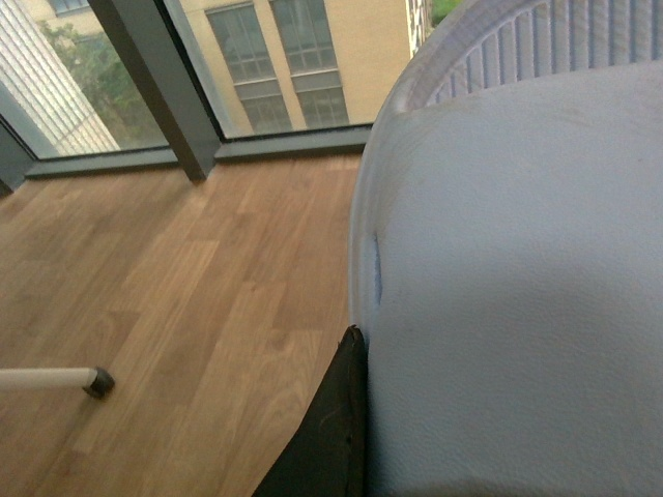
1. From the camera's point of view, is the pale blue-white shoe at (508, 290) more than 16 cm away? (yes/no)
no
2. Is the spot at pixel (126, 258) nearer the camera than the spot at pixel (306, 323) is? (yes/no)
no
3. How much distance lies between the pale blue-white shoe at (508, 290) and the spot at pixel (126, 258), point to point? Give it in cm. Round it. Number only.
108
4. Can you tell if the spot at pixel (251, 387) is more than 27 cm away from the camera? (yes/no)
yes
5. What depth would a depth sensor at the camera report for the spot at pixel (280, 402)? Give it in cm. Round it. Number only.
64
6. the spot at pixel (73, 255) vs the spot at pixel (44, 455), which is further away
spot at pixel (73, 255)
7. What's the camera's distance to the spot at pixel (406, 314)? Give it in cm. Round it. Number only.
8
